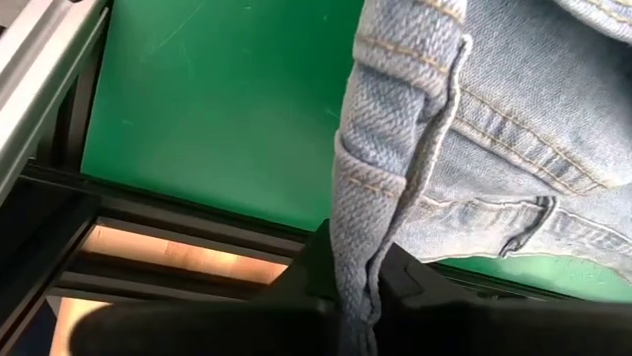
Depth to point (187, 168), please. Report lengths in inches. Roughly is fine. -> 8 inches
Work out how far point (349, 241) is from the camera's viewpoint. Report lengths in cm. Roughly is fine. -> 7 centimeters
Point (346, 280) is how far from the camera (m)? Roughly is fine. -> 0.07 meters
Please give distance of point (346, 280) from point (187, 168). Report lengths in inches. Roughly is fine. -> 6 inches
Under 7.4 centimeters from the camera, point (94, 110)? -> no
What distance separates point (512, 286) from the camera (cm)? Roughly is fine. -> 28 centimeters
